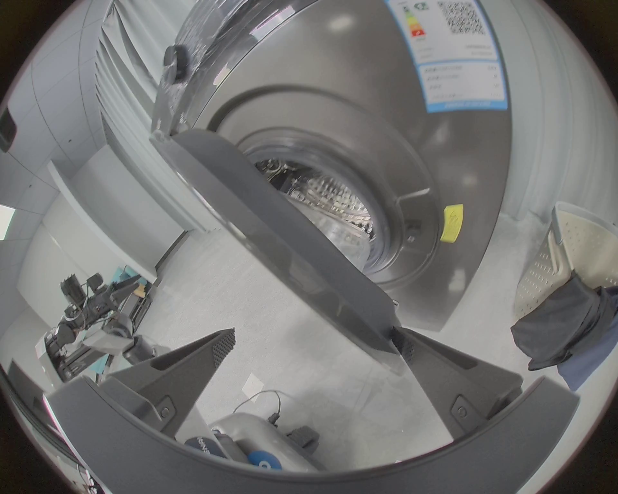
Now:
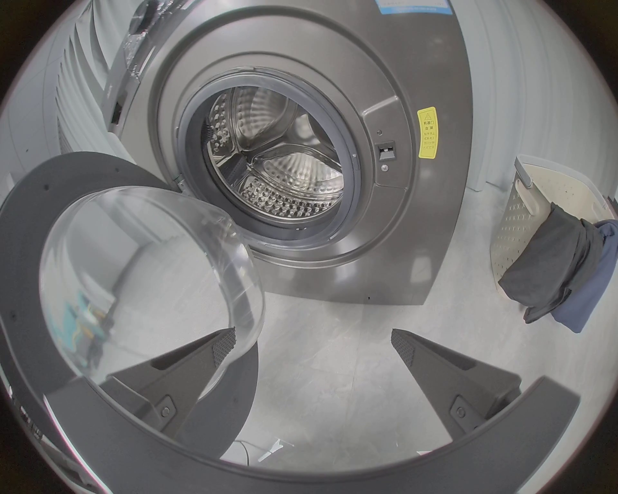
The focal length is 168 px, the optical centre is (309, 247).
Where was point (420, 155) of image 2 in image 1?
[442, 239]
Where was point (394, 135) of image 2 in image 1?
[422, 217]
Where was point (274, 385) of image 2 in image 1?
[296, 376]
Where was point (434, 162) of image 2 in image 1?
[454, 244]
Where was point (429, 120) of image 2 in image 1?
[455, 214]
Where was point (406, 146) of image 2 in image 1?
[431, 228]
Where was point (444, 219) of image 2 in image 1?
[459, 280]
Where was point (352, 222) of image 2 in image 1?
[380, 267]
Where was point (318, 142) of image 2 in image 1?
hidden
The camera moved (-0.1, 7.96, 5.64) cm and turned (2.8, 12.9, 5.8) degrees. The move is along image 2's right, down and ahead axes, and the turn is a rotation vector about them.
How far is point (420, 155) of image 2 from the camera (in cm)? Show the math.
Same point in image 1: (442, 239)
Lens distortion: too large to triangulate
Depth: about 14.5 cm
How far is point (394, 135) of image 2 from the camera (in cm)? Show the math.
Same point in image 1: (422, 217)
Lens distortion: too large to triangulate
Depth: about 14.1 cm
